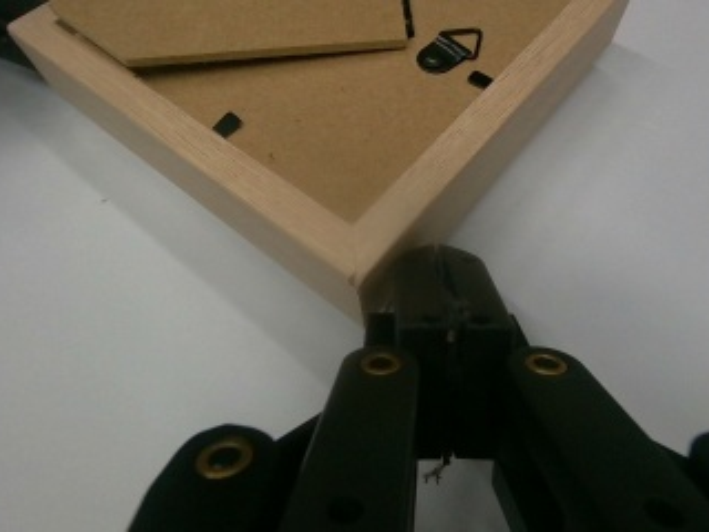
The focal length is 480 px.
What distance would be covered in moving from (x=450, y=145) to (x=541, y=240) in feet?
0.143

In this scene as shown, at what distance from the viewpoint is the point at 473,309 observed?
74 mm

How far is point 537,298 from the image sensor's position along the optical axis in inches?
4.57

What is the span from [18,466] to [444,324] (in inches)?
3.89

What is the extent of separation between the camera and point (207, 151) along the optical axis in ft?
0.334

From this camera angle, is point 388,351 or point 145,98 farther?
point 145,98

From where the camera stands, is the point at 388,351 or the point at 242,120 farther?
the point at 242,120

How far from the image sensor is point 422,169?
9.5cm

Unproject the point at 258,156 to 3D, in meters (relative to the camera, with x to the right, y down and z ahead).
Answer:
(-0.023, -0.027, 0.121)

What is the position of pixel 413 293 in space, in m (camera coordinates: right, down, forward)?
(0.010, 0.005, 0.080)

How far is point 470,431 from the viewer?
0.239ft

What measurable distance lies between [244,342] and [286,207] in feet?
0.129

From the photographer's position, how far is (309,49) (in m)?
0.138

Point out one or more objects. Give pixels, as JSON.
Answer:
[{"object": "black hanger", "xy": [448, 47]}]

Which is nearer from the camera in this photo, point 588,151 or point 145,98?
point 145,98

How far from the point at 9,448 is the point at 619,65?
0.652 feet

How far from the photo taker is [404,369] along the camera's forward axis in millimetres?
64

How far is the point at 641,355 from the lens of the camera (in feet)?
0.352
